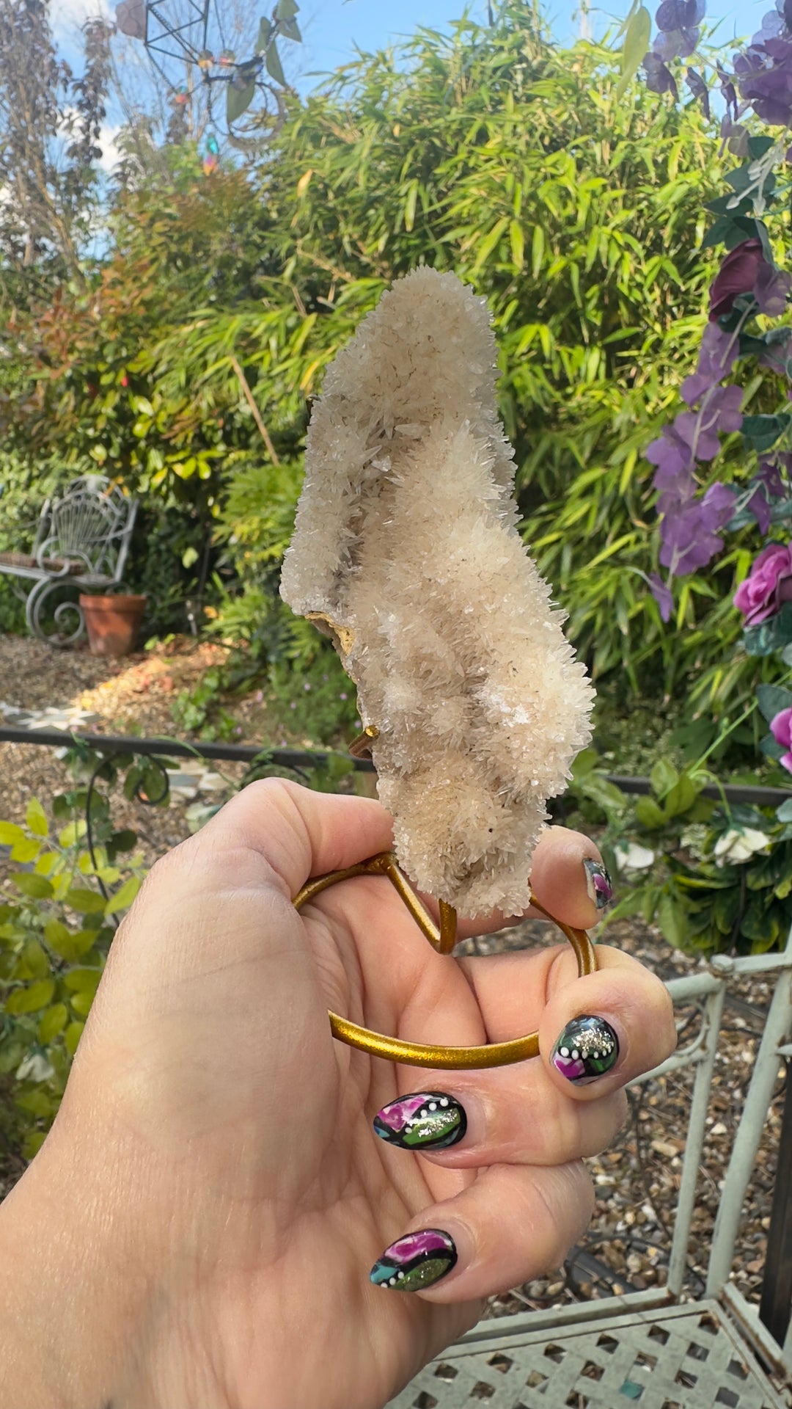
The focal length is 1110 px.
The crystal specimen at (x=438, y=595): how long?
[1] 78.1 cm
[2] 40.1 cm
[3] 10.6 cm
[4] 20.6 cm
[3] 10.6 cm
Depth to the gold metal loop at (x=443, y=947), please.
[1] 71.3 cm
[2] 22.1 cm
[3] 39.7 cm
[2] 22.1 cm
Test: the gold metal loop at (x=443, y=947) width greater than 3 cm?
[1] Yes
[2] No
[1] Yes
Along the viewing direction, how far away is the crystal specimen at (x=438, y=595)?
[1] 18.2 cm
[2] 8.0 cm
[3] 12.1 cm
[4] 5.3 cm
[1] 18.2 cm
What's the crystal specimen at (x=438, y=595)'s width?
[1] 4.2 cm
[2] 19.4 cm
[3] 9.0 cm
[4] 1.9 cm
[1] 4.2 cm
